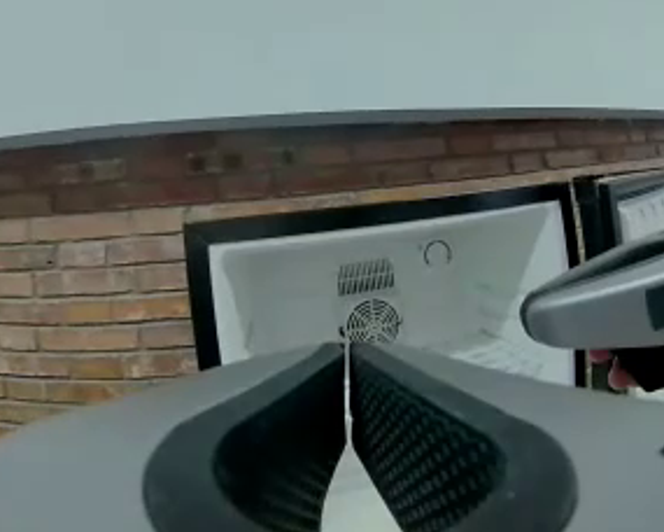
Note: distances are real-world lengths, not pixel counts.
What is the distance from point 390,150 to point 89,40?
0.63 m

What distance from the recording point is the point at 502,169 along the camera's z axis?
777mm

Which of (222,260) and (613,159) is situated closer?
(222,260)

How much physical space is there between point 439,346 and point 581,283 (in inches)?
16.86

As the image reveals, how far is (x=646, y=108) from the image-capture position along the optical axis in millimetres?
713

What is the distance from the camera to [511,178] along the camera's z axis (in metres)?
0.78

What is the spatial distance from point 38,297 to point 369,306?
0.65 m

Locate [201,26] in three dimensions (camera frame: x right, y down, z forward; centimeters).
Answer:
(-23.3, -39.9, 49.4)

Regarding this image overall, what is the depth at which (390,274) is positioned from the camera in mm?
525

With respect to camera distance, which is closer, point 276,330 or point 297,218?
point 297,218

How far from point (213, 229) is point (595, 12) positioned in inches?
43.49

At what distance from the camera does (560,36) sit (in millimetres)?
632

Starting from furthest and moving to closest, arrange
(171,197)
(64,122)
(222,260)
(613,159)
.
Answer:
(613,159) > (171,197) > (64,122) > (222,260)

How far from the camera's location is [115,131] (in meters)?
0.52

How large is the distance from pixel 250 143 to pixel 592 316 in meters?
0.65

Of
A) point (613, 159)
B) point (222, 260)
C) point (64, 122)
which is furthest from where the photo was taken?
point (613, 159)

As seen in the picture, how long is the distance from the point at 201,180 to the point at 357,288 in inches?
14.70

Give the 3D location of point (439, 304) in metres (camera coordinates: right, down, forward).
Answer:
(0.165, 0.063, 0.544)

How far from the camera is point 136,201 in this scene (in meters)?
0.63

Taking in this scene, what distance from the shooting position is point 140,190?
24.82 inches

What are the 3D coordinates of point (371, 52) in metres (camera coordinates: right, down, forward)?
(0.071, -0.382, 0.553)

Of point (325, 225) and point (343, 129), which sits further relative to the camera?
point (343, 129)

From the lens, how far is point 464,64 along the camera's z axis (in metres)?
0.59
